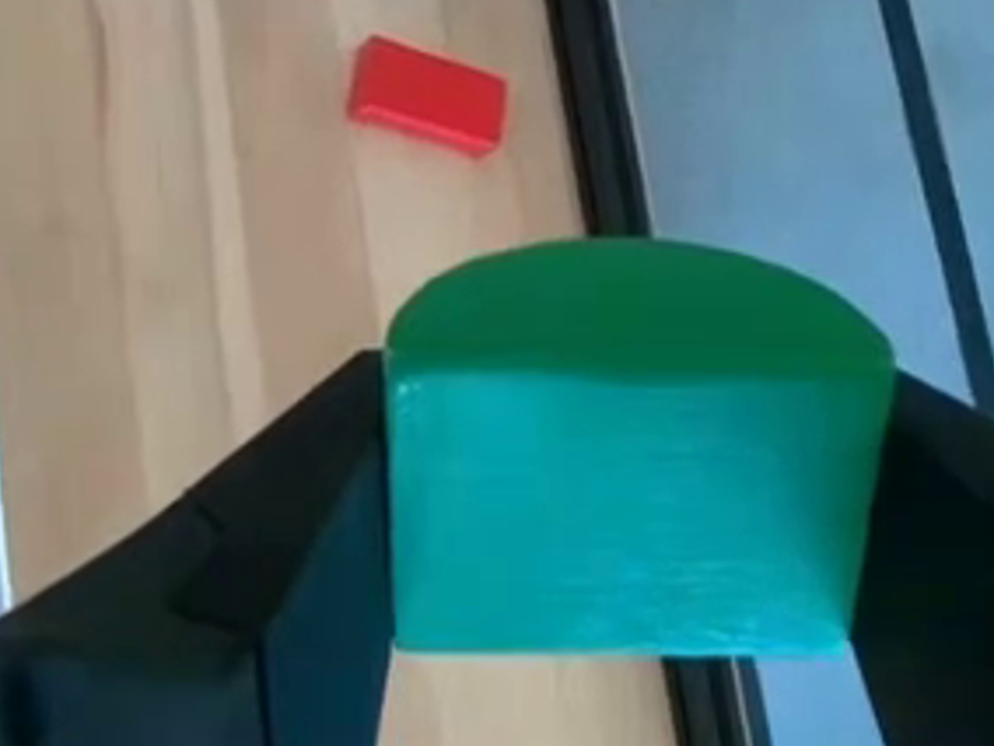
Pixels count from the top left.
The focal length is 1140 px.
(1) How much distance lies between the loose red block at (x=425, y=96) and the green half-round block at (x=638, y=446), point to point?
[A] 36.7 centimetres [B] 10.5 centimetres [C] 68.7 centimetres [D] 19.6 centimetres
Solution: A
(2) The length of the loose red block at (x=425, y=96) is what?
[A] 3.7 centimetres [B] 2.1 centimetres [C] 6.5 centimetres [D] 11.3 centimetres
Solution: C
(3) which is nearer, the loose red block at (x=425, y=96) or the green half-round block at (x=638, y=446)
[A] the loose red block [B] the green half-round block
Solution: B
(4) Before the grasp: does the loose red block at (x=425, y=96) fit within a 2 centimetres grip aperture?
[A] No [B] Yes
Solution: A
